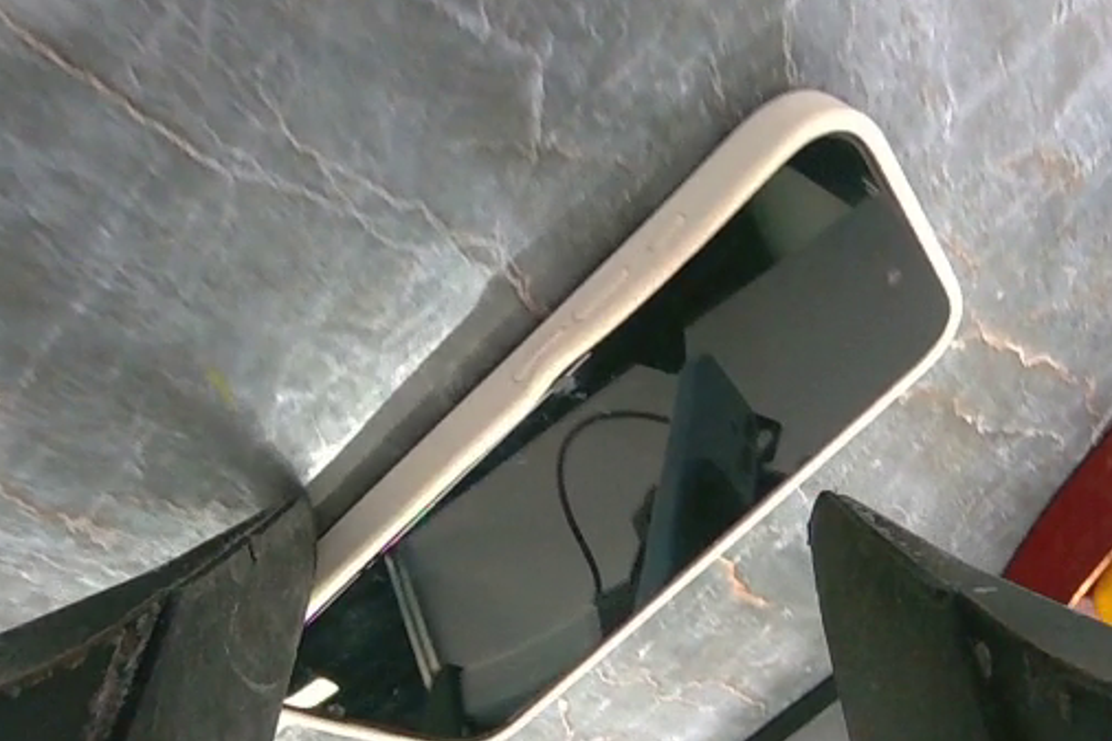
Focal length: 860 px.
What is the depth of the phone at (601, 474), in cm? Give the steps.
Real size ≈ 15.5 cm
Opposite edges: (341, 731), (905, 176)
Size in the image = √((905 − 341)² + (731 − 176)²) = 791 px
Distance = focal length × real size / size in the image = 860 × 15.5 / 791 = 16.9 cm
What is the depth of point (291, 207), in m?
0.117
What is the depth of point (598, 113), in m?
0.127
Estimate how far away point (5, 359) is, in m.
0.113
